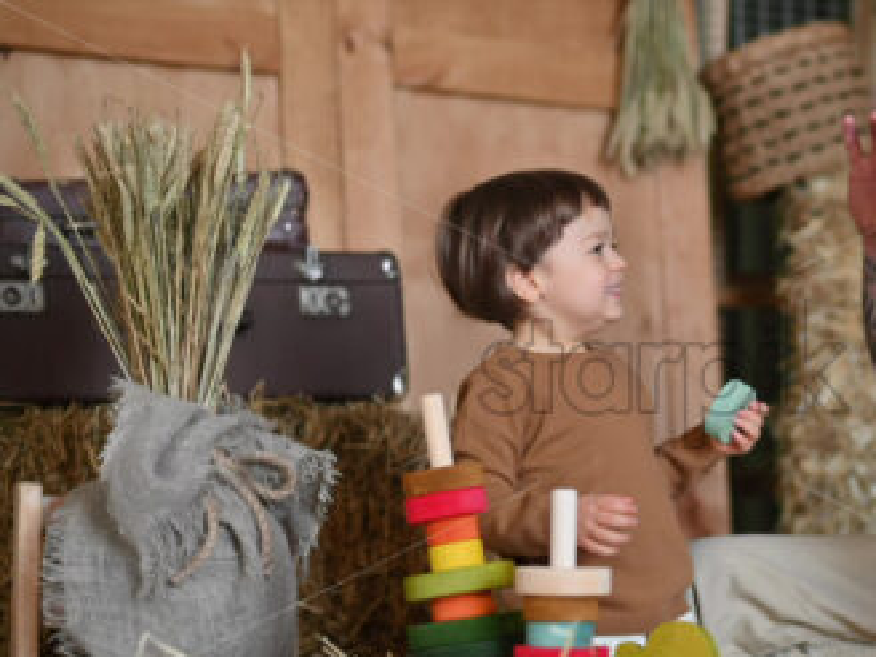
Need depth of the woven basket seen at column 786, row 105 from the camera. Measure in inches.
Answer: 116.8 inches or so.
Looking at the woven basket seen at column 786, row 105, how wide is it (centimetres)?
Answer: Approximately 24.3 centimetres.
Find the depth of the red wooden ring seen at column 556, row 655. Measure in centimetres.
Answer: 169.9 centimetres or so.
